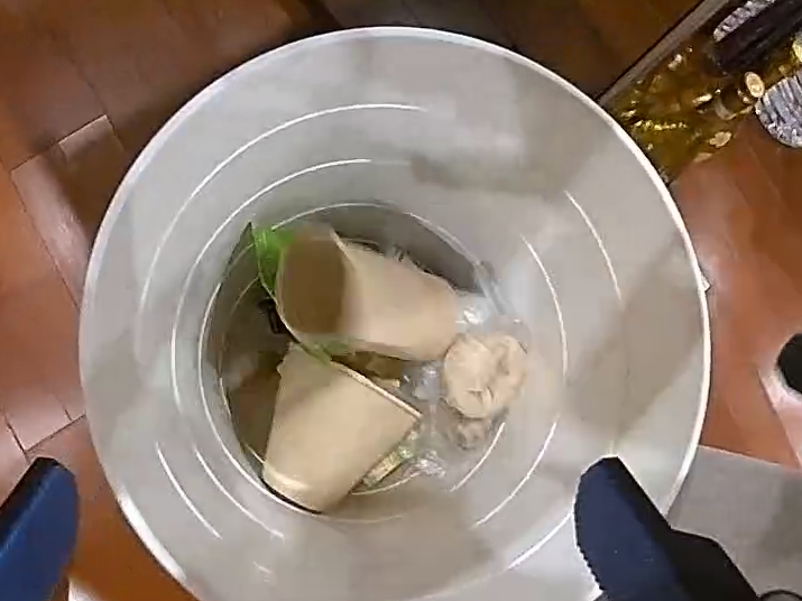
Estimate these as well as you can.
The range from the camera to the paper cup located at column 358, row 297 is 0.381 meters.
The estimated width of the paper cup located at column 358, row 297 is 0.056 meters.
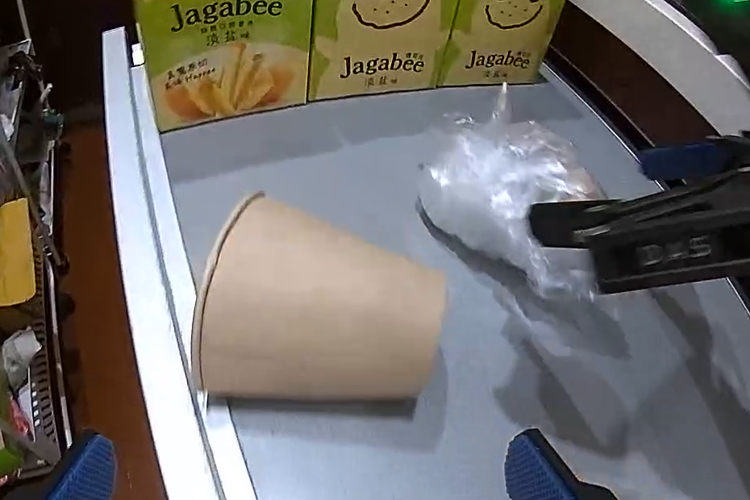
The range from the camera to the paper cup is 0.177 meters.
